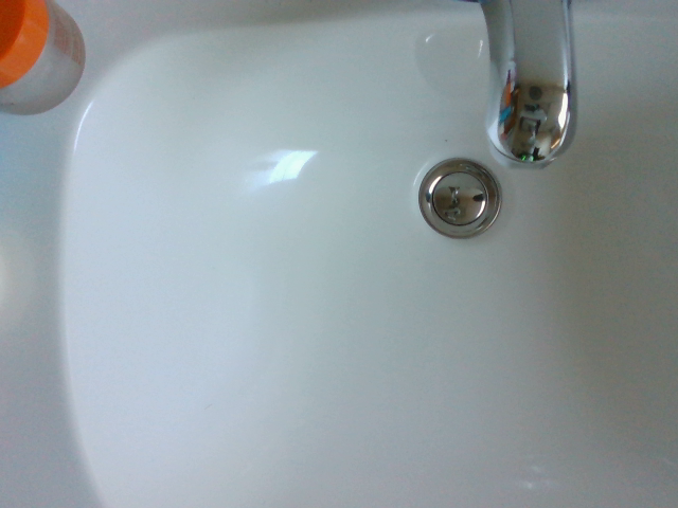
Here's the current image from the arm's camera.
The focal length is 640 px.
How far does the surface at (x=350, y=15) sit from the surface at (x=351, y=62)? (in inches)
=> ~0.9 inches
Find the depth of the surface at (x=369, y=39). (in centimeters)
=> ~31.3 centimeters
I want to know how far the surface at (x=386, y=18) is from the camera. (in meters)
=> ~0.313 meters
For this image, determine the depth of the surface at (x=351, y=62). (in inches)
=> ~12.4 inches
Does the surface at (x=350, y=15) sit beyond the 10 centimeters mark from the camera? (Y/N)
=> Y
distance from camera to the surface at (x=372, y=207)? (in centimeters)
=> ~32.8 centimeters
